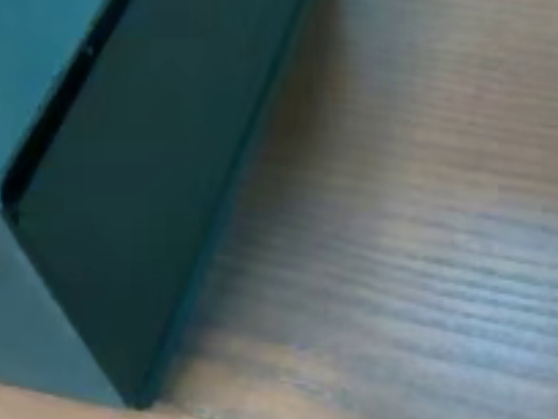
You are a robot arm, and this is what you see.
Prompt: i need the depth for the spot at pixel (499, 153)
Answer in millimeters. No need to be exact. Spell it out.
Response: two hundred forty-three millimetres

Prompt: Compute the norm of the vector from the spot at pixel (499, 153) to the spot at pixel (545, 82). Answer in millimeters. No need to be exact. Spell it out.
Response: thirty-one millimetres

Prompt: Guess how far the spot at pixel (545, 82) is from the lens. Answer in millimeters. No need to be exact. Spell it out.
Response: two hundred fifty-six millimetres

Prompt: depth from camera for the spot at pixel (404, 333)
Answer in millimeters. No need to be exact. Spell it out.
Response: two hundred fourteen millimetres

